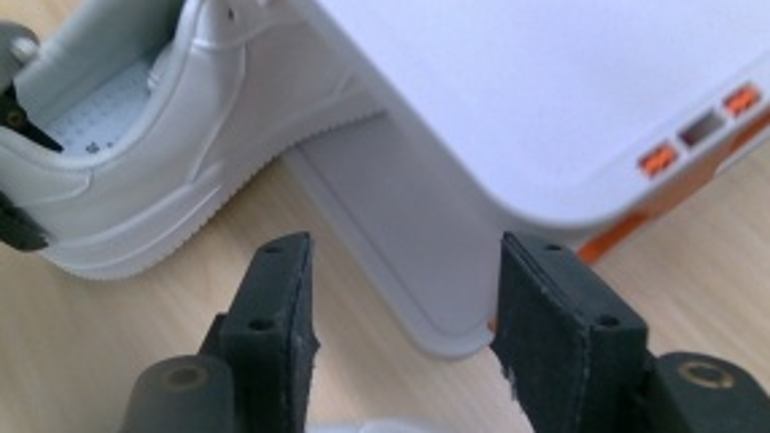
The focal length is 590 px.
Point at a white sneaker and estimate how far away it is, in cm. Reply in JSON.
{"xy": [181, 79], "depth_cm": 21.6}
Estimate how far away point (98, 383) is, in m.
0.284
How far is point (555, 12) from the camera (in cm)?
14.6
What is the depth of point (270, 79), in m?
0.246
